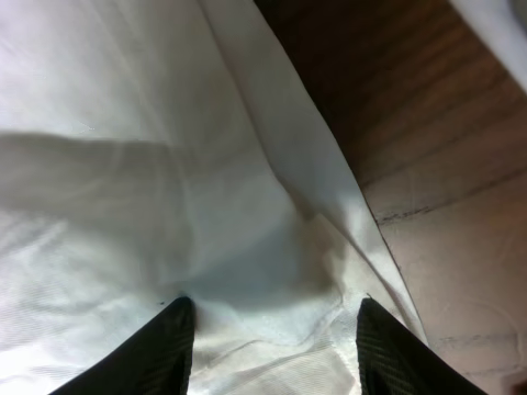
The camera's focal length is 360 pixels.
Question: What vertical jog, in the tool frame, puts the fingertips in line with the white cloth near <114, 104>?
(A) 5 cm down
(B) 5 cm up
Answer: B

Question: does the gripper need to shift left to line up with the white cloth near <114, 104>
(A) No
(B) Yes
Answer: B

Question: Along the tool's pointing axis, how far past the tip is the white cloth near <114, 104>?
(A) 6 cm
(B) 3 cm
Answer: B

